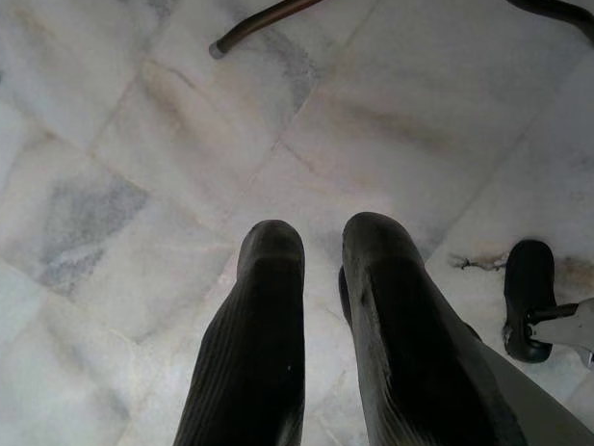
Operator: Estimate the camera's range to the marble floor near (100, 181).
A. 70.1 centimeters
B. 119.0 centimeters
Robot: A. 70.1 centimeters
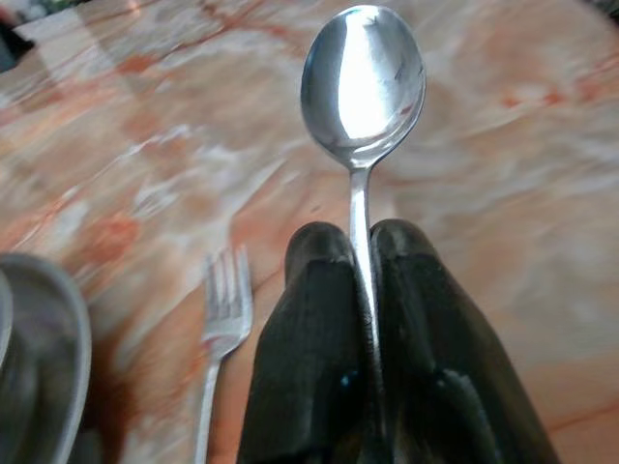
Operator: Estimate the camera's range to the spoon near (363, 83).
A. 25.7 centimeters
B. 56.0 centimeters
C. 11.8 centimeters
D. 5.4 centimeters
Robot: C. 11.8 centimeters
